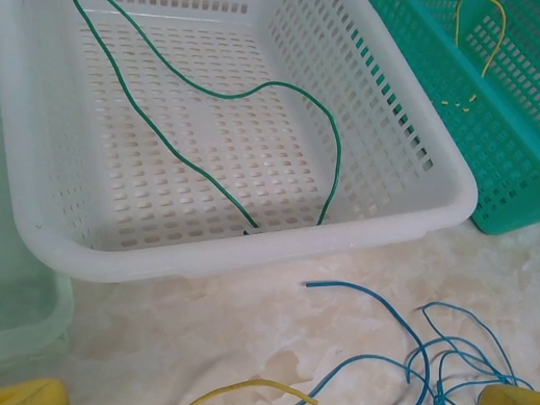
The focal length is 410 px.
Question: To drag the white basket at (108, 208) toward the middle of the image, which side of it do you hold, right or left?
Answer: Right

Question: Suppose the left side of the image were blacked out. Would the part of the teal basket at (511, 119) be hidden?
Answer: No

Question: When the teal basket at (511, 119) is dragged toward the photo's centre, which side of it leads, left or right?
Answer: Left

